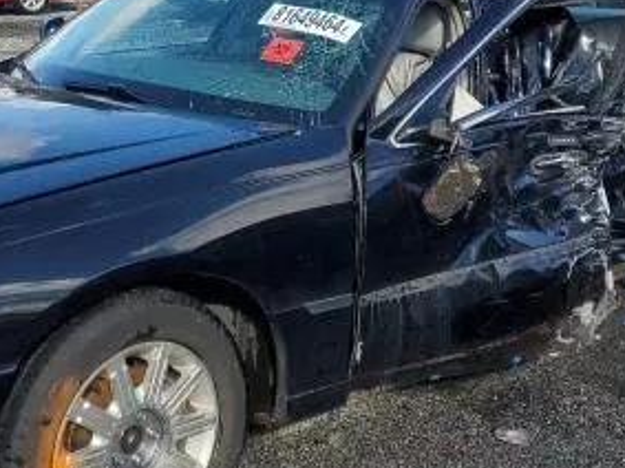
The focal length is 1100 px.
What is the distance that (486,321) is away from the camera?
3354 millimetres

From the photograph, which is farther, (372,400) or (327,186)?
(372,400)

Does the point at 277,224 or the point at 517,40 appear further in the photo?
the point at 517,40

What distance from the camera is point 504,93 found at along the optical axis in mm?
3635

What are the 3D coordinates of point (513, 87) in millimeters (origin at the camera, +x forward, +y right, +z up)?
(3675, 656, 485)

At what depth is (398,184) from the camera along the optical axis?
3.03 metres

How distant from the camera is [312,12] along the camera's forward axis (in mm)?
3347

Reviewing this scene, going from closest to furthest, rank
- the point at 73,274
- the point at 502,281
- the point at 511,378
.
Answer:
the point at 73,274
the point at 502,281
the point at 511,378

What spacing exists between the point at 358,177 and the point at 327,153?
0.11m

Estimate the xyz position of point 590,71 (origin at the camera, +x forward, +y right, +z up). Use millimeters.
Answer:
(3937, 967, 572)

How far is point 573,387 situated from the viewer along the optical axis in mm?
4003

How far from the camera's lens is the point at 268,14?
3.44m

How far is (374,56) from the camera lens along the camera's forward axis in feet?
10.3

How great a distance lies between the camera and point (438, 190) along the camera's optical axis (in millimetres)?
3140

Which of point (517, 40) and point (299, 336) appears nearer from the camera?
point (299, 336)

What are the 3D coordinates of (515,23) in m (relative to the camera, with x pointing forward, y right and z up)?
(3.61, 0.66, 0.69)

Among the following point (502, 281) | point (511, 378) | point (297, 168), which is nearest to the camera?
point (297, 168)

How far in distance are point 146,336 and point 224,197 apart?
1.27 ft

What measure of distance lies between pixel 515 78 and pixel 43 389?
200 centimetres

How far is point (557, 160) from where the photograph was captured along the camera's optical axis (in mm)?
3611

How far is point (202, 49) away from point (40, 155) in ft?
2.97

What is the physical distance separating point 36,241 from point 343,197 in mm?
882

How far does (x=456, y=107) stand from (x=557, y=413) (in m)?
1.13
